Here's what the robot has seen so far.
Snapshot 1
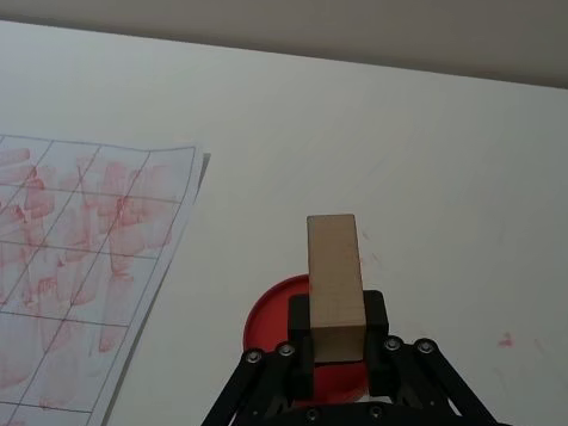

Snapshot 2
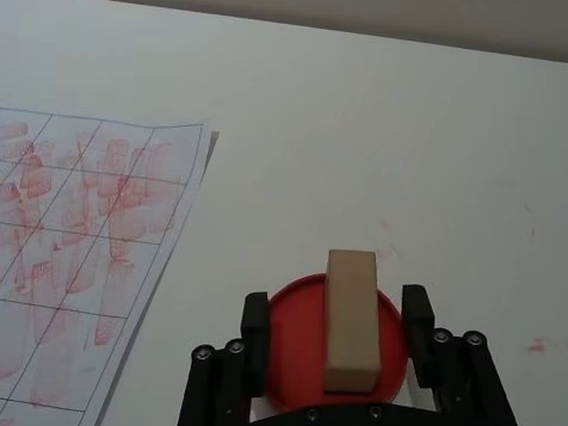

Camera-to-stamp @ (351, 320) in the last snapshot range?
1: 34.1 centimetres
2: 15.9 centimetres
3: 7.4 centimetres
2
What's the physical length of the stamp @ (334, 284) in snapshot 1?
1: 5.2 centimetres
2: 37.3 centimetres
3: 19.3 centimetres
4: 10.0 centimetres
1
